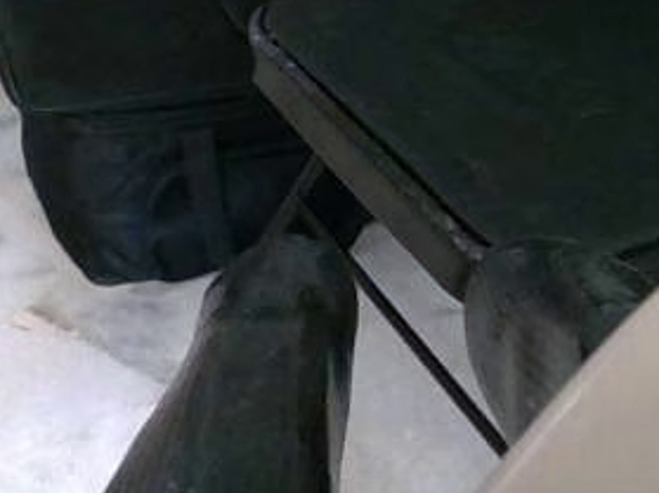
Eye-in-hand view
Question: What depth does the camera see the surface at (617, 161) at?
Answer: Maybe 25.1 inches.

Question: Please tell me whether the surface at (542, 149) or the surface at (532, 298) is farther from the camera.
Answer: The surface at (542, 149) is the more distant one.

Question: Please compare the surface at (178, 130) and the surface at (279, 41) and say which is nearer to the camera.
Answer: The surface at (279, 41) is closest.

Question: How far back from the lens is the surface at (98, 64)?
Answer: 37.8 inches, roughly.

Question: What depth does the camera see the surface at (416, 175) at?
Answer: Around 23.9 inches.

